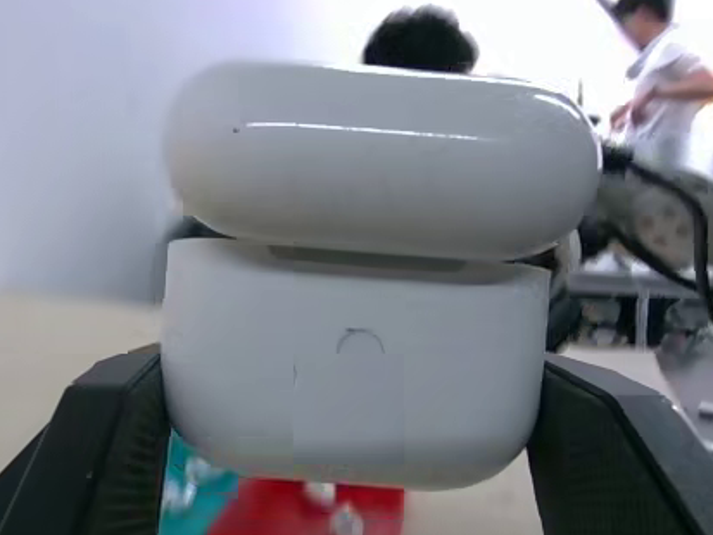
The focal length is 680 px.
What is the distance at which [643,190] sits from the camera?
357mm

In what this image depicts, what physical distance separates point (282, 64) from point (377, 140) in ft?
0.048

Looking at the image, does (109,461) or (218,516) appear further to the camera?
(218,516)

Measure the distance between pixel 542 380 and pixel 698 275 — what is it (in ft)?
0.983

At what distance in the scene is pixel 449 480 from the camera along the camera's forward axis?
0.285 ft

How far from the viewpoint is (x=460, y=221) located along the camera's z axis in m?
0.081

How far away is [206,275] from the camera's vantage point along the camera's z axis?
8.6 centimetres

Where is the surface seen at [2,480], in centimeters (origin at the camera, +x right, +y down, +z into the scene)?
(-3.5, 2.1, 6.2)

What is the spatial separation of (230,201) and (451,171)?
0.083 ft

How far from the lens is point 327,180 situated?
7.8cm

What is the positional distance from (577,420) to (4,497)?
0.065m

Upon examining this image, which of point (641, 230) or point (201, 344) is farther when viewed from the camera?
point (641, 230)

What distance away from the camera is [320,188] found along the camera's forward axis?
0.078 m

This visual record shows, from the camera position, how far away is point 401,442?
0.279 feet

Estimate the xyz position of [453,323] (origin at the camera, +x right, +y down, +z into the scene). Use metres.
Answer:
(0.012, 0.007, 0.087)

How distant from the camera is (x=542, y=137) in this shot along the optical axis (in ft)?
0.262

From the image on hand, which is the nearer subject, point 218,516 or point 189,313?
point 189,313

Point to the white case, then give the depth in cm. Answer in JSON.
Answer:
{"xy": [372, 346], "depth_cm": 8.6}
